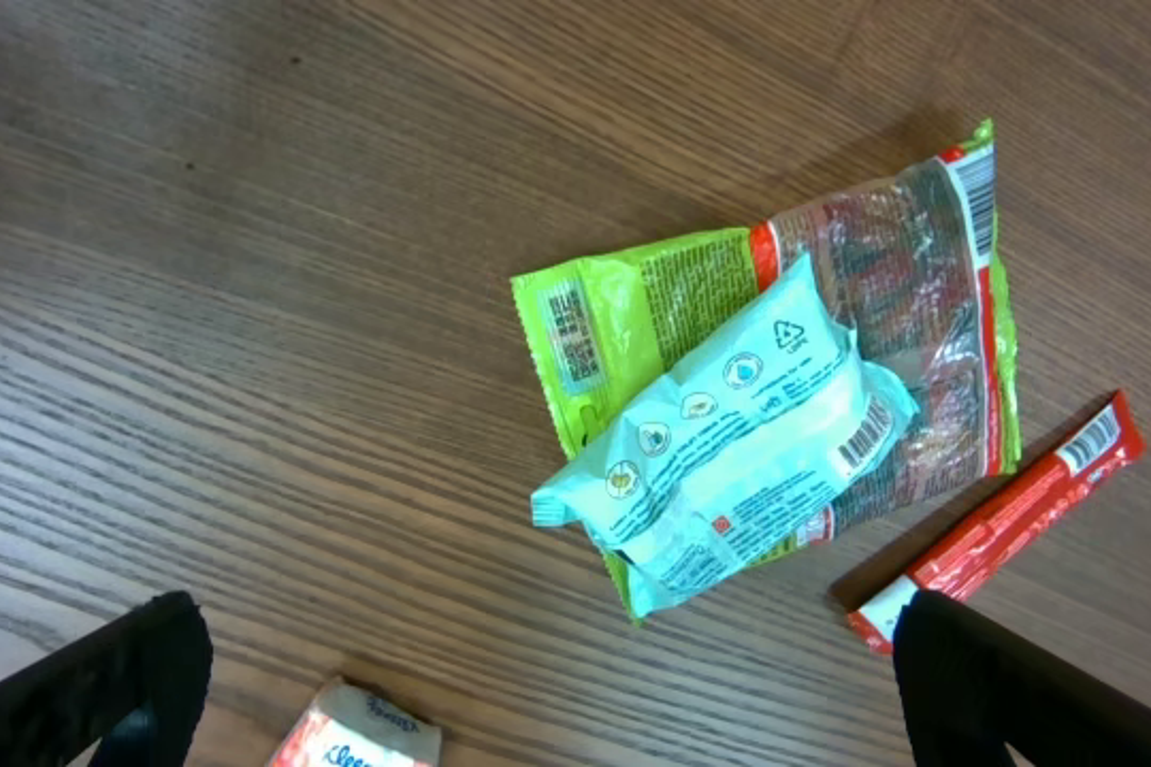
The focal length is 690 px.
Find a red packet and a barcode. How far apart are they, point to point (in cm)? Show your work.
Red packet: at (1007, 523), depth ≈ 29.1 cm
Barcode: at (1096, 437), depth ≈ 29.4 cm
Offset across the image ≈ 5.5 cm
Depth offset = 29.4 - 29.1 = 0.3 cm
Distance = sqrt(offset across the image^2 + depth offset^2) = sqrt(5.5^2 + 0.3^2) = 5.5 cm
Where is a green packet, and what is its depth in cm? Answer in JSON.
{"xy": [619, 309], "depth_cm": 23.5}
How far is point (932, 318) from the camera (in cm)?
24.2
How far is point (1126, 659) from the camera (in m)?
0.343
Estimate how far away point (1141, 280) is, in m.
0.284
